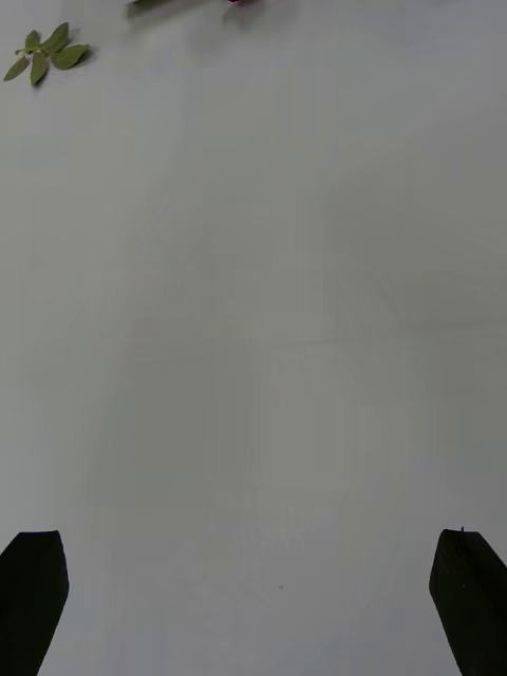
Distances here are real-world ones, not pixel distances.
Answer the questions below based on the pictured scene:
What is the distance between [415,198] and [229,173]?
0.568 feet

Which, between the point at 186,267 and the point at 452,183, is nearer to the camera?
the point at 452,183

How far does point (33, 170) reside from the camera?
1.643ft

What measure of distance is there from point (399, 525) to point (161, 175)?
0.38m

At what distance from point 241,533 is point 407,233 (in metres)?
0.26

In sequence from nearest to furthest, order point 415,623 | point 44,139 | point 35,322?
point 415,623
point 35,322
point 44,139

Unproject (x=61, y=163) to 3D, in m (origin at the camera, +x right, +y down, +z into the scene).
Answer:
(-0.225, -0.208, 0.488)

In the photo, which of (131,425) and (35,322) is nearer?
(131,425)

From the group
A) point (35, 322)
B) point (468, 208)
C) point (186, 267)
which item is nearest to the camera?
point (468, 208)

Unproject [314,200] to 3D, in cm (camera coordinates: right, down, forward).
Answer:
(5.4, -11.9, 35.7)

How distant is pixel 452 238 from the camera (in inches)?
12.12

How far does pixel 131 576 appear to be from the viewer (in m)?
0.31

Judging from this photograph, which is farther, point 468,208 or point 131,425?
point 131,425

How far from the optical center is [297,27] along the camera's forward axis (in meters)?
0.43

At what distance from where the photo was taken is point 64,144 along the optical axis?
497mm

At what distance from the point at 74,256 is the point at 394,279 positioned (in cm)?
31.9

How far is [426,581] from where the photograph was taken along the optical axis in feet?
0.81

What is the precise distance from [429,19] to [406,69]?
0.190ft

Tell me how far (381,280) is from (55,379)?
30.5cm

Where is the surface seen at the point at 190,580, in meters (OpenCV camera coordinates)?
(-0.043, 0.173, 0.293)

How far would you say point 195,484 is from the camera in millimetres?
314

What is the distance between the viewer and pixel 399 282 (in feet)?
1.02

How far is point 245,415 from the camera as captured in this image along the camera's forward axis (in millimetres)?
317
